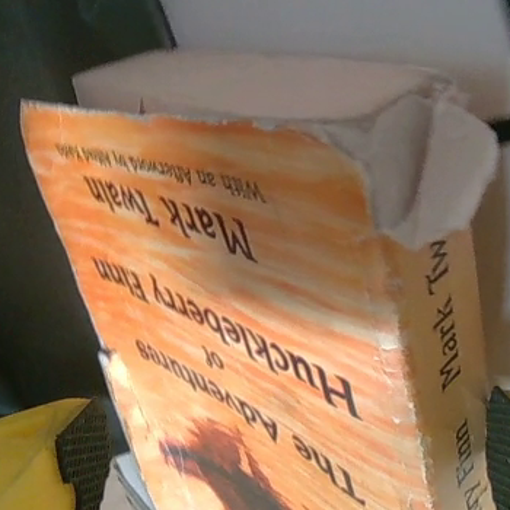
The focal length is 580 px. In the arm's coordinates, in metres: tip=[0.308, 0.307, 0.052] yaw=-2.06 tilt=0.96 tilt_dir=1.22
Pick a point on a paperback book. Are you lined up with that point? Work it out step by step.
Paperback book: pixel (239, 295)
Where the gripper would land if it went straight down: (327, 404)
Offset right in the picture ≈ -0.020 m
Offset up in the picture ≈ 0.013 m
Picture right, in the arm's axes = (cos(yaw), sin(yaw)) = (cos(-2.06), sin(-2.06)) = (-0.470, -0.883)
Picture up, in the arm's axes = (-sin(yaw), cos(yaw)) = (0.883, -0.470)
Move = offset right × picture right + offset up × picture up = -0.020 × (-0.470, -0.883) + 0.013 × (0.883, -0.470) = (0.021, 0.012) m
Goal = tip + move = (0.308, 0.307) + (0.021, 0.012) = (0.329, 0.319) m
Length of the move = √(0.021² + 0.012²) = 0.024 m
Lined up (within 0.02 m)? 0.024 ≥ 0.02, so no
